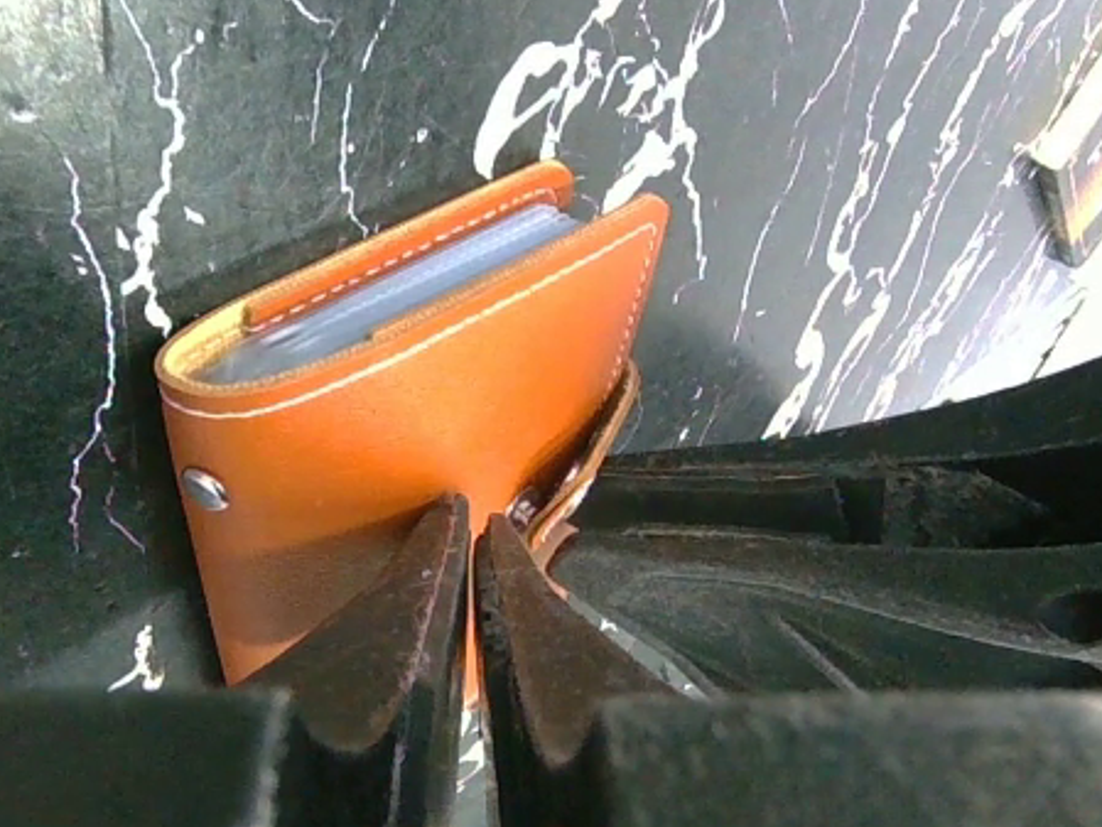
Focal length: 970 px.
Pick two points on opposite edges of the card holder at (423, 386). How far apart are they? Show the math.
True size: about 7.4 cm
Opposite edges: (186, 512), (645, 304)
Size in the image = sqrt((645 - 186)^2 + (512 - 304)^2) = 504 px
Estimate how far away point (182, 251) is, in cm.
10.7
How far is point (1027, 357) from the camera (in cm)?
62.2
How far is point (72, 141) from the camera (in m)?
0.091
